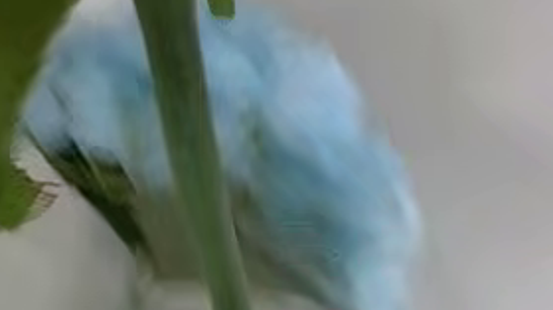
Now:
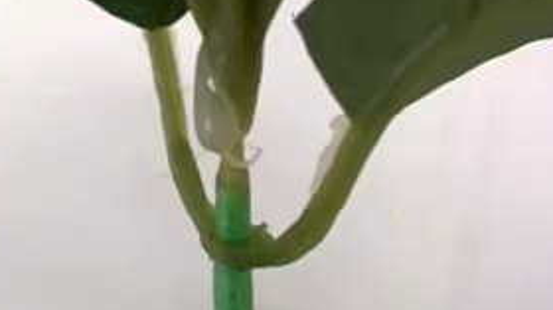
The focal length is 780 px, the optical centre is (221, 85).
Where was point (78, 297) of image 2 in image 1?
out of view
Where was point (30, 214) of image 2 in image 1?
out of view
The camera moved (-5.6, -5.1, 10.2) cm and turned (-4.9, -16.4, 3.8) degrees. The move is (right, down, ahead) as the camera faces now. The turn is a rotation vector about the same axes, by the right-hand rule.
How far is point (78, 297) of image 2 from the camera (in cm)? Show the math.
In image 1: out of view, so can't triangulate
Depth by eye ≈ 36.6 cm
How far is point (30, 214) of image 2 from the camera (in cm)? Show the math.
In image 1: out of view, so can't triangulate
Depth by eye ≈ 39.5 cm
